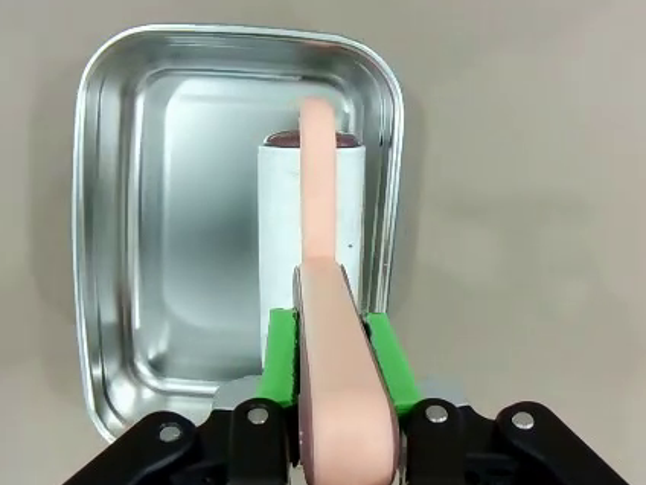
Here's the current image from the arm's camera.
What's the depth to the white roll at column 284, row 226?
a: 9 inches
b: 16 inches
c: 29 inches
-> a
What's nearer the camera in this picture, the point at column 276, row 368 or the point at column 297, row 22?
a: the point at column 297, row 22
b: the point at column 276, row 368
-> b
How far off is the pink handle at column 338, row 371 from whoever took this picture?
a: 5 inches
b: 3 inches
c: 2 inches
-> a
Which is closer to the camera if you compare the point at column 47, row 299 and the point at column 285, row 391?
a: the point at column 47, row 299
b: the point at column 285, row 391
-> b
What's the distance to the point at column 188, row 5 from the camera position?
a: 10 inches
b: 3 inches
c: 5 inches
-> a
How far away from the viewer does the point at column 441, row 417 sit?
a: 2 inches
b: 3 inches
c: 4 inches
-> c
